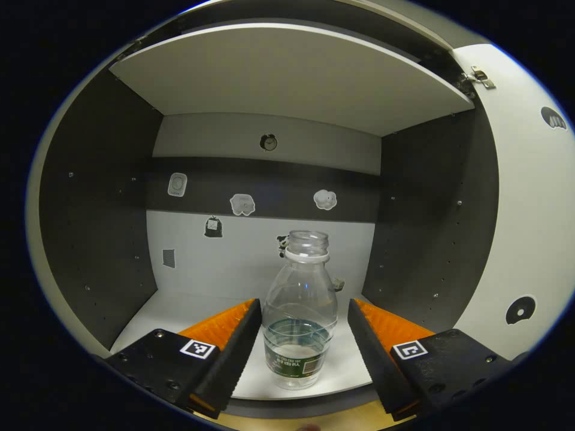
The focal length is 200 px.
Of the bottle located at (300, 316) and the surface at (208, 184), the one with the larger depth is the surface at (208, 184).
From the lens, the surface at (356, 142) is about 14.0 in away.
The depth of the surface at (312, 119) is 13.3 in.
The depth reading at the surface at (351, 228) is 14.6 in.
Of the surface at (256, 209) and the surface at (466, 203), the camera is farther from the surface at (256, 209).
